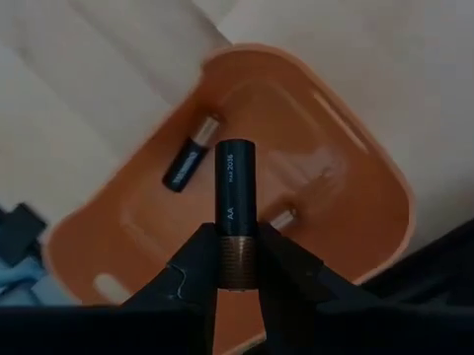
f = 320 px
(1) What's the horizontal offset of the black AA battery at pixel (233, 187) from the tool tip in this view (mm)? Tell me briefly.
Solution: Roughly 2 mm to the left.
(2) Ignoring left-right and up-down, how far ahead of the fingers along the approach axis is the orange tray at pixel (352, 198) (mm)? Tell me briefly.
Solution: 57 mm or so.
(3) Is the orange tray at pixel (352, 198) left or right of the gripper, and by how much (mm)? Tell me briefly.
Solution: From here, 65 mm to the right.
